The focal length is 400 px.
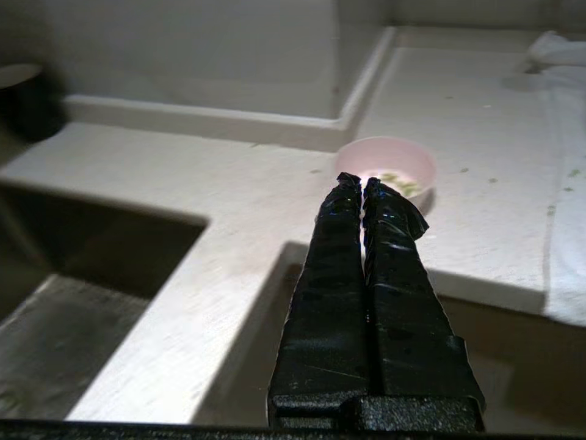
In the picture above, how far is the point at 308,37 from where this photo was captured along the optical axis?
0.49 meters

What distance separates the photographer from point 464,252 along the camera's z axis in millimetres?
409

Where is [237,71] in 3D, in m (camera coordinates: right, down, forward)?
(-0.075, -0.205, 0.560)

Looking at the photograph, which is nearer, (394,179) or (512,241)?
(512,241)

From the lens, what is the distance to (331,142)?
56.3cm

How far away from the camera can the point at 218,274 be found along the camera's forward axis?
423 mm

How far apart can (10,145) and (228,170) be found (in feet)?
1.29

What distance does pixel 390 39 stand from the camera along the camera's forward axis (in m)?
0.80

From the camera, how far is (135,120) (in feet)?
2.20

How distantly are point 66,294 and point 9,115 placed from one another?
11.96 inches

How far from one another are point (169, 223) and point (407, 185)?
0.31 m

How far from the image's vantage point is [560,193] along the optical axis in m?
0.45

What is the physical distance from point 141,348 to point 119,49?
457 millimetres

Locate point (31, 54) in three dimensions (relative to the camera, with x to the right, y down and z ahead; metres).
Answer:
(-0.426, -0.271, 0.682)

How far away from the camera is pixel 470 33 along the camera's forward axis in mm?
795

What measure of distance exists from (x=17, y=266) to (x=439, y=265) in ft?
2.24

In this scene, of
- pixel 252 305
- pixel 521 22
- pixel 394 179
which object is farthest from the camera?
pixel 521 22

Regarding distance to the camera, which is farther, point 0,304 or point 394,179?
point 0,304

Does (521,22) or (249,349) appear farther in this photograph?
(521,22)

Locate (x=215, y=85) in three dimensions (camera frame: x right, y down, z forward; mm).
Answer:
(-110, -194, 589)

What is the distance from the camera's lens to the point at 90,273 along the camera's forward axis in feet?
2.30

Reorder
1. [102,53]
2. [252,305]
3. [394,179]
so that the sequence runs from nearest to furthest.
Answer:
[252,305] → [394,179] → [102,53]

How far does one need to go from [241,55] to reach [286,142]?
0.435 ft
